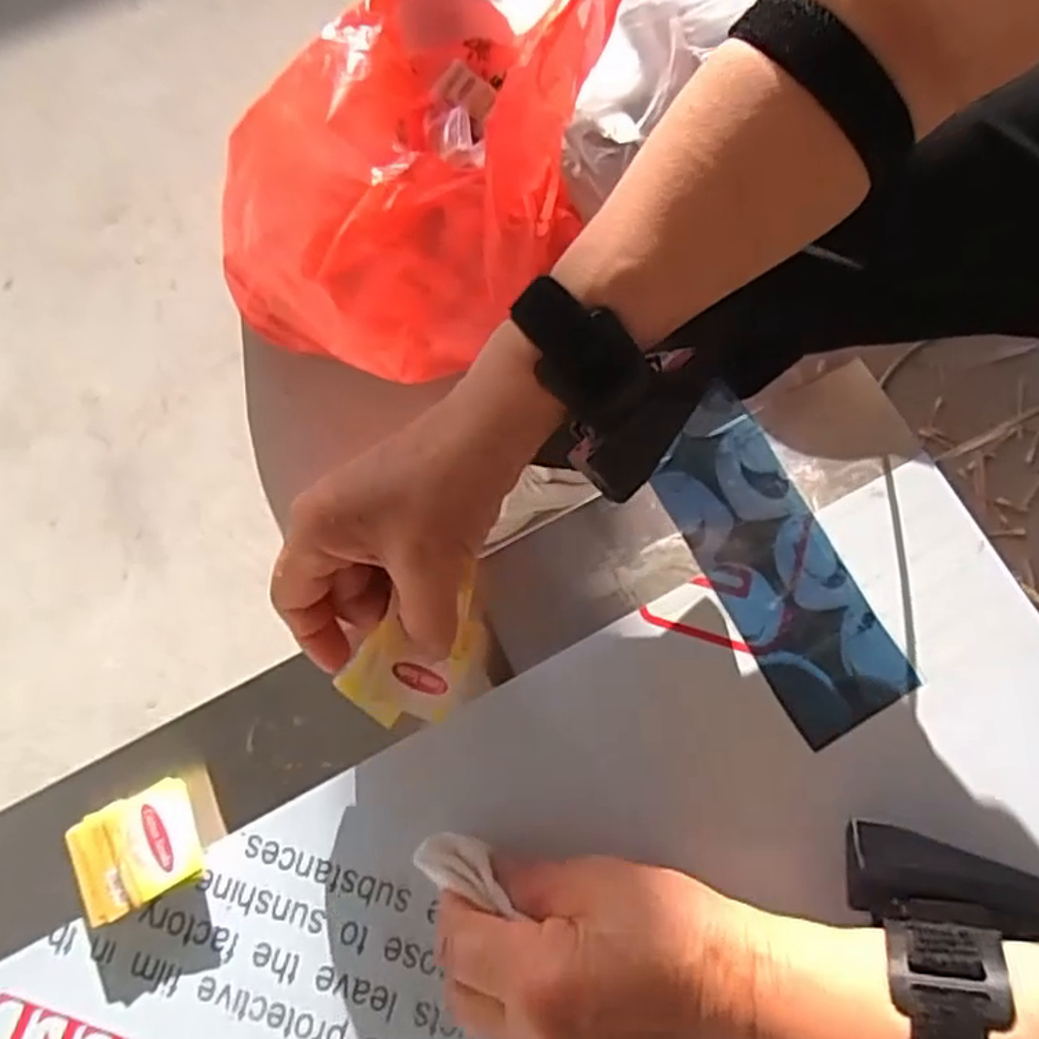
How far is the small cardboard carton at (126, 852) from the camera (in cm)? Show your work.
Opposite edges: (75, 880), (197, 821)
Actual size ≈ 5.8 cm
Size in the image = √((197 - 75)² + (880 - 821)²) = 136 px
Focal length ≈ 790 px
Distance = focal length × actual size / size in the image = 790 × 5.8 / 136 = 33.7 cm
